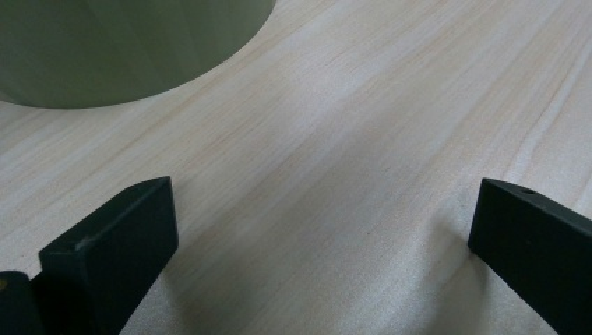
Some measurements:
The green bucket near <126, 48> is how far from the camera? I need it in centimeters. Round it.
The green bucket near <126, 48> lies at roughly 10cm from the camera.
Determine whether the point at <219, 123> or the point at <408, 36> is closer to the camera.
Of the point at <408, 36> and the point at <219, 123>, the one nearer the lens is the point at <219, 123>.
Depth to the point at <250, 32>, please. I need it in centimeters. Round it.
The depth at the point at <250, 32> is 14cm.
I want the one farther from the camera, the point at <391, 76> or the point at <275, 229>.
Seen from the camera, of the point at <391, 76> and the point at <275, 229> the further one is the point at <391, 76>.
what is distance between the green bucket near <126, 48> and the point at <391, 76>
I need it in centimeters. Round it.
Measured point to point, the green bucket near <126, 48> and the point at <391, 76> are 10cm apart.
Range to the point at <201, 179>? I need it in centimeters. Round it.
The camera is separated from the point at <201, 179> by 11cm.
Camera distance of the point at <225, 228>? I need it in centimeters. Round it.
From the viewpoint of this photo, the point at <225, 228> is 10cm away.
How far is the point at <250, 32> from the point at <275, 229>? I need it in centimeters. Round it.
Going straight from the point at <250, 32> to the point at <275, 229> covers 9cm.
